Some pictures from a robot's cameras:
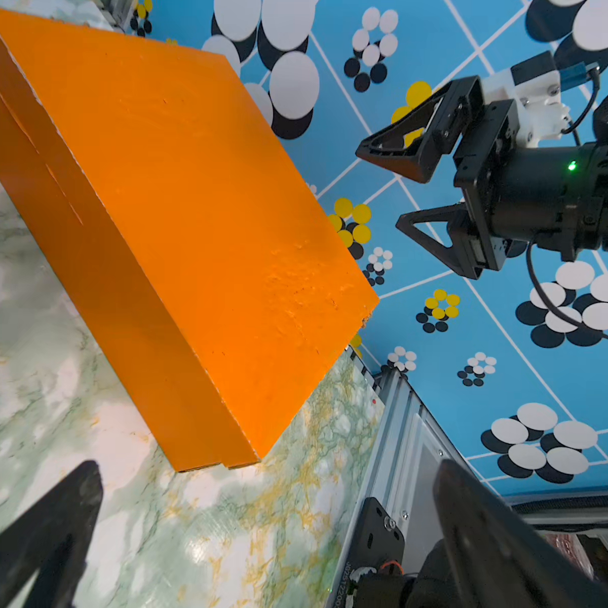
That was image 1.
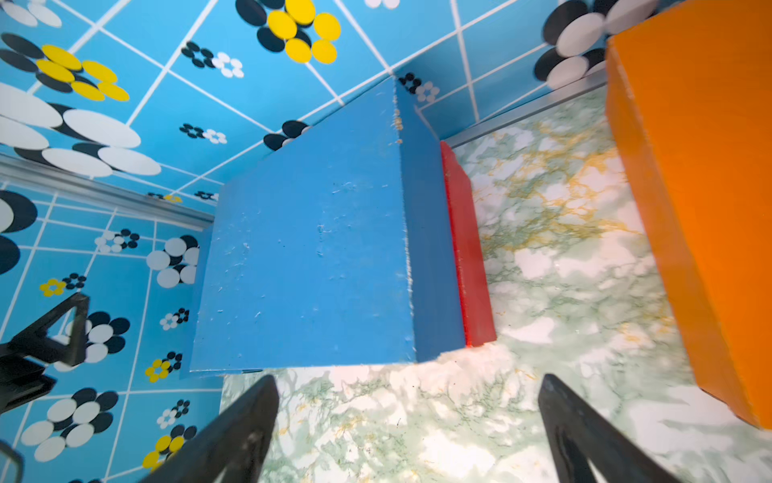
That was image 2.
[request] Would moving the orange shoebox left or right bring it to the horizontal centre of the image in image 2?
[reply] Left
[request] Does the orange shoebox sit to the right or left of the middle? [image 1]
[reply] Left
